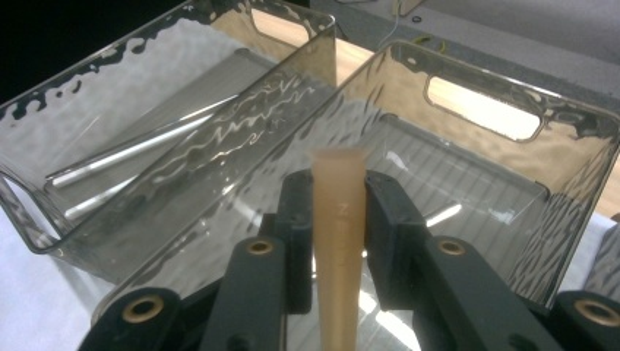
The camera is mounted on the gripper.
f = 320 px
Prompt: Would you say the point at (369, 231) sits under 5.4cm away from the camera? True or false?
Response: False.

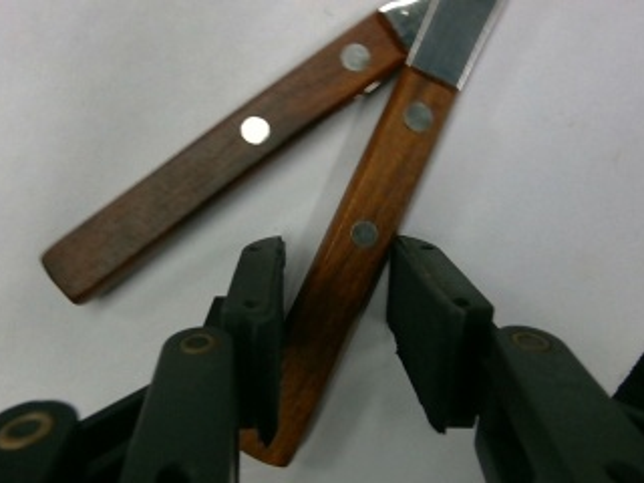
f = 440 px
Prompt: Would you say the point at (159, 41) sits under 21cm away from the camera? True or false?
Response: True.

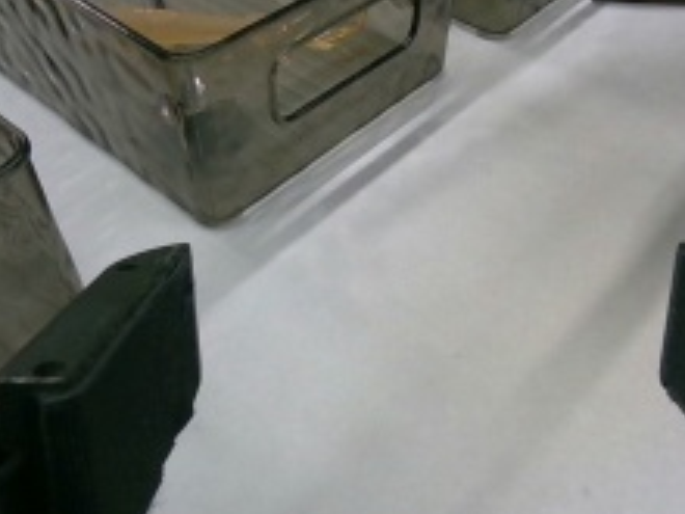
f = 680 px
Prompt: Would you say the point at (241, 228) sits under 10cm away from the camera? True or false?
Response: False.

